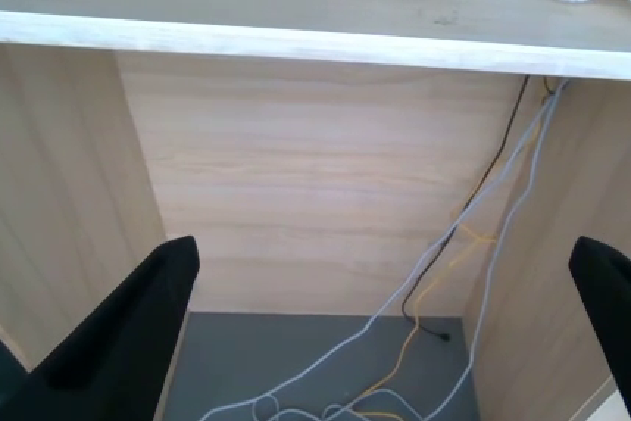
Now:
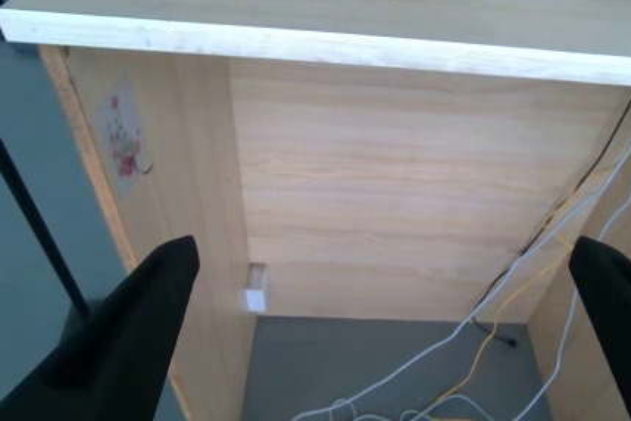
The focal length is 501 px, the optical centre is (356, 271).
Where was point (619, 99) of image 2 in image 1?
[512, 87]
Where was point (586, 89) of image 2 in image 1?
[476, 79]
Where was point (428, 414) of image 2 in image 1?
[352, 408]
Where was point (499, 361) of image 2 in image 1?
[428, 355]
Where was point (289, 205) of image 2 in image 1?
[201, 200]
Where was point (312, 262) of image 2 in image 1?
[235, 257]
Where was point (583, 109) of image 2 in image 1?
[477, 100]
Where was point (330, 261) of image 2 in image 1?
[252, 256]
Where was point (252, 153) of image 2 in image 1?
[155, 148]
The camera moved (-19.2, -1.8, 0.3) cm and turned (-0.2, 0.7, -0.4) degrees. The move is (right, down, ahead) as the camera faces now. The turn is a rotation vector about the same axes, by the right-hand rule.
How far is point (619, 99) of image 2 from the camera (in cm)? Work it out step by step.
Same point in image 1: (512, 87)
Lens distortion: small
With the camera's turn undone = (512, 87) rotated by (0.2, -0.7, 0.4) degrees = (507, 87)
Shift in x = 507 - 619 = -112 px
Pixels from centre = 507 - 356 = 151 px
Depth = (focal length * move right - pixels from centre * move ahead) / shift = (501 * (-19.2) - 151 * 0.3) / (-112) = (-9619.2 - 45.3) / (-112) = -9664.5 / (-112) = 86.3 cm
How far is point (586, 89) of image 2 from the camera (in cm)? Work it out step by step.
Same point in image 1: (476, 79)
Lens distortion: small
With the camera's turn undone = (476, 79) rotated by (0.2, -0.7, 0.4) degrees = (471, 78)
Shift in x = 471 - 586 = -115 px
Pixels from centre = 471 - 356 = 115 px
Depth = (focal length * move right - pixels from centre * move ahead) / shift = (501 * (-19.2) - 115 * 0.3) / (-115) = (-9619.2 - 34.5) / (-115) = -9653.7 / (-115) = 83.9 cm
